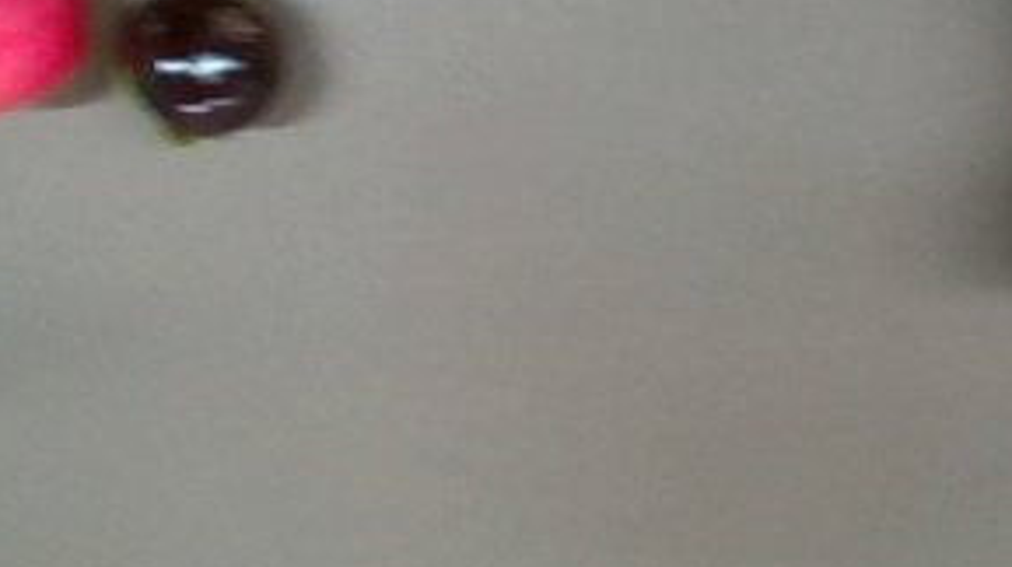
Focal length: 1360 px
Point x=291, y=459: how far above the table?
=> Its height is 0.0 cm.
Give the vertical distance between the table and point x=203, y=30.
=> It's 4.9 cm up.
